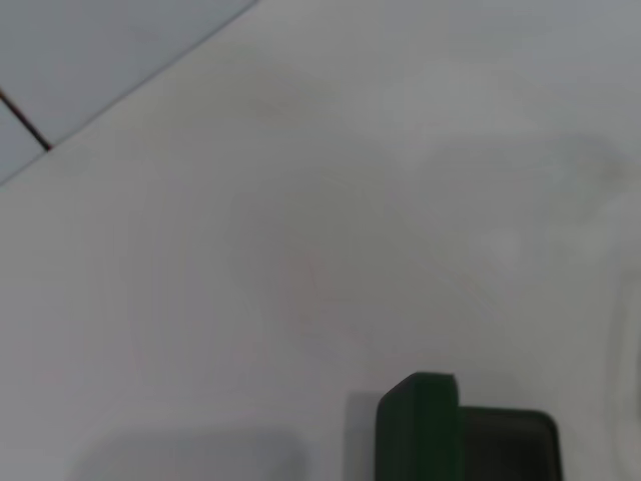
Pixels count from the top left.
From the lens, point 506,420 is about 299 millimetres away.
Along the camera's viewing axis, point 567,364 is 311 millimetres out.
The camera is separated from point 477,442 by 295 millimetres.
Looking through the camera, point 513,57 is about 408 millimetres away.
The camera is separated from point 164,297 by 330 millimetres.
Point 157,202 sits 355 millimetres from the camera.
